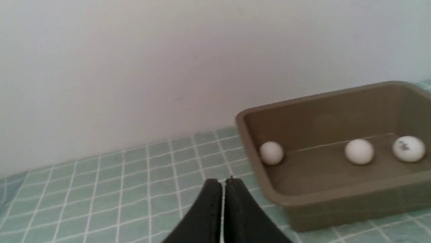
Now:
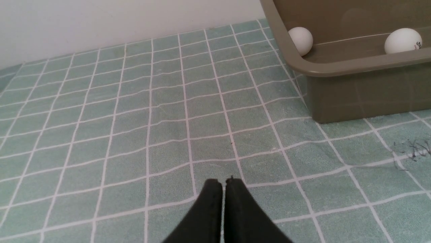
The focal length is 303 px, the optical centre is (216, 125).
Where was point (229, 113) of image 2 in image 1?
hidden
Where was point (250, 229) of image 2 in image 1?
on the gripper
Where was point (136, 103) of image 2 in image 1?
[137, 212]
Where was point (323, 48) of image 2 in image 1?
[294, 156]
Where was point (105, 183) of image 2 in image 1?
out of view
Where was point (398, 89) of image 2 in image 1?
[352, 206]
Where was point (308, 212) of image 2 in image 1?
out of view
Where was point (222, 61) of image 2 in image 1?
[209, 168]
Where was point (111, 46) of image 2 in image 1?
[111, 151]
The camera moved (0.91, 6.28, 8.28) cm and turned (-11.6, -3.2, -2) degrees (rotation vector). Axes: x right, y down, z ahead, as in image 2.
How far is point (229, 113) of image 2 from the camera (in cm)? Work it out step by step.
Match in image 1: hidden, so can't triangulate
Depth ≈ 36.8 cm
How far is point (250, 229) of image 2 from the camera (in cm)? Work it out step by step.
Match in image 1: it moves with the camera, so can't triangulate
Depth ≈ 8.0 cm
